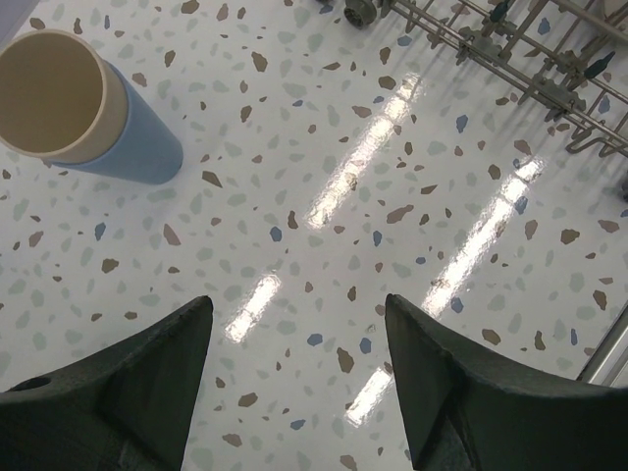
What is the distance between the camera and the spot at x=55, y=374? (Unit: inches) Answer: about 3.2in
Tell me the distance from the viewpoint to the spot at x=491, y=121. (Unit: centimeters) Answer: about 39.4cm
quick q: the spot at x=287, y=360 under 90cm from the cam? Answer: yep
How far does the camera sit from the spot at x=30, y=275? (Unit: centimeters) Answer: about 40.8cm
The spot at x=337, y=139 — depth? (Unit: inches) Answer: about 15.8in
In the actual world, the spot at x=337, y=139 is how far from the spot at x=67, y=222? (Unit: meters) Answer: about 0.304m
